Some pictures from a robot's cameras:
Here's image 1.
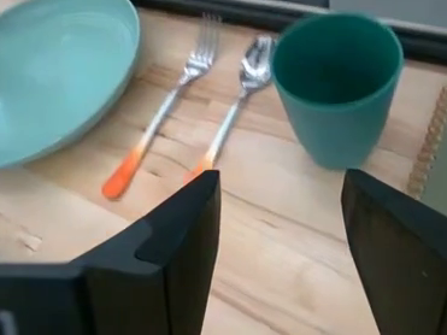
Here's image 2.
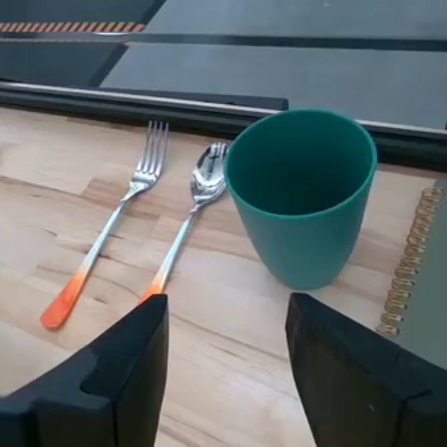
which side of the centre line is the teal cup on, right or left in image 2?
Right.
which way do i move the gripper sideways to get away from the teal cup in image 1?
Left.
